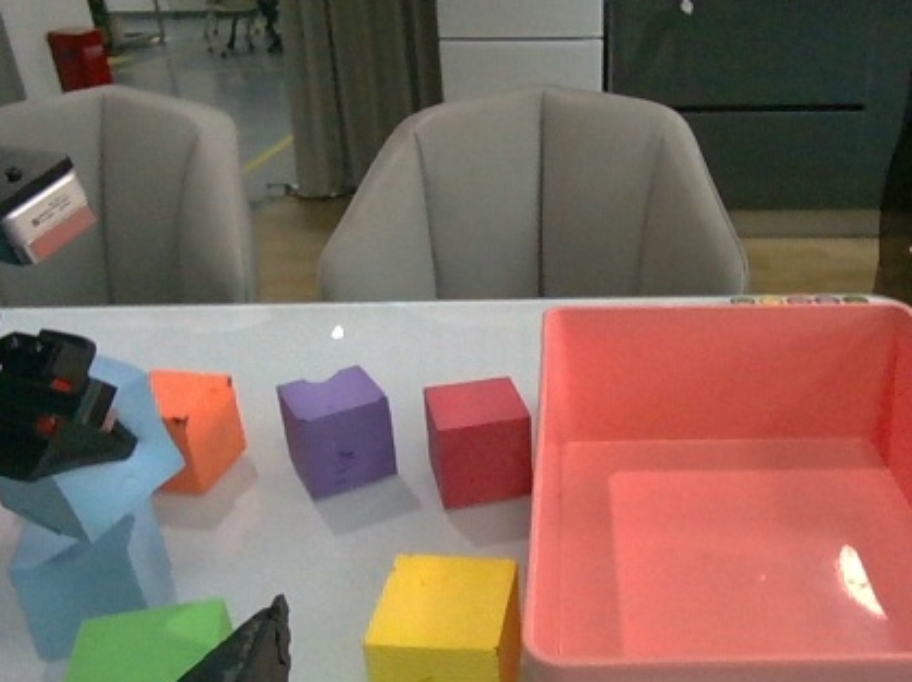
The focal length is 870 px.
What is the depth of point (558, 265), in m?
1.090
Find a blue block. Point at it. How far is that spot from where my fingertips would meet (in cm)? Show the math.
Where the fingertips would meet: pixel (612, 619), depth ≈ 10.0 cm
Blue block: pixel (68, 582), depth ≈ 43.4 cm
Ahead = object depth − fingertip depth = 43.4 − 10.0 = 33.4 cm
Right of the fingertips ≈ -24.6 cm
Down from the fingertips ≈ 5.7 cm
Distance = √(ahead² + right² + down²) = √(33.4² + (-24.6)² + 5.7²) = 41.9 cm
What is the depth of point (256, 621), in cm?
9.4
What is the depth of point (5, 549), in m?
0.544
